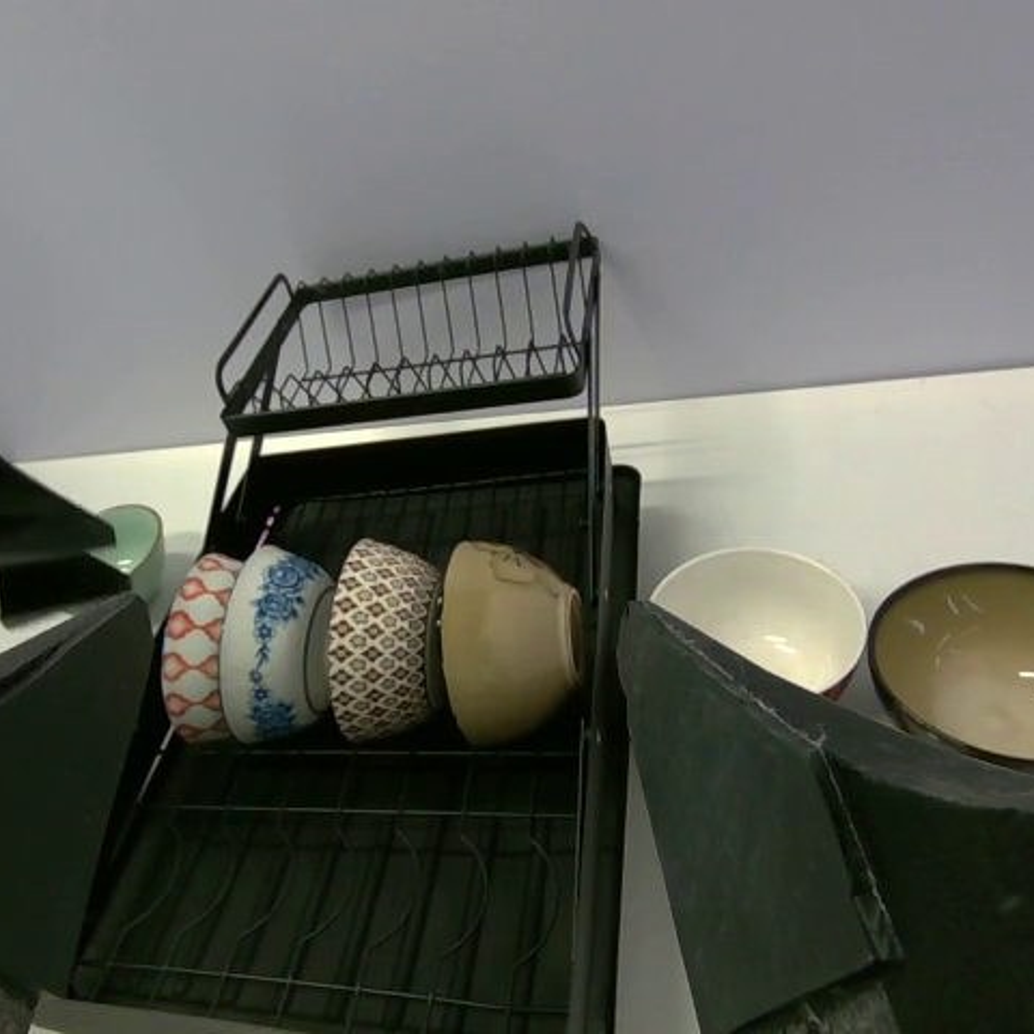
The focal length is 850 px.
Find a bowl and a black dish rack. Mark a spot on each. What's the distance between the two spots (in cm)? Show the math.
Bowl: pixel (772, 604), depth ≈ 50.7 cm
Black dish rack: pixel (418, 882), depth ≈ 44.7 cm
Gap in the image plane ≈ 25.5 cm
Depth gap = 50.7 - 44.7 = 6.0 cm
Total distance = sqrt(gap in the image plane^2 + depth gap^2) = sqrt(25.5^2 + 6.0^2) = 26.2 cm
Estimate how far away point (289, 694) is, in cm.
46.9
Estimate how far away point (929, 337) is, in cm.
64.9
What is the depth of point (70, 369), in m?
0.904
